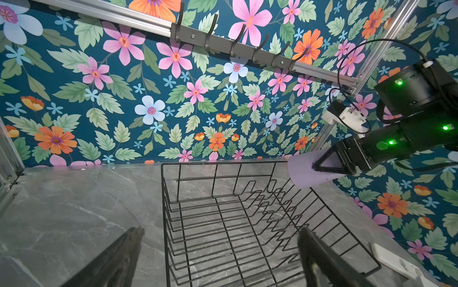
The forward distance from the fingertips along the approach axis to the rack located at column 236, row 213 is 29.3cm.
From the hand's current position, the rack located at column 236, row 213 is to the right.
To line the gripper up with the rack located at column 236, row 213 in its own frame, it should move 5.5cm right and 31.2cm down.
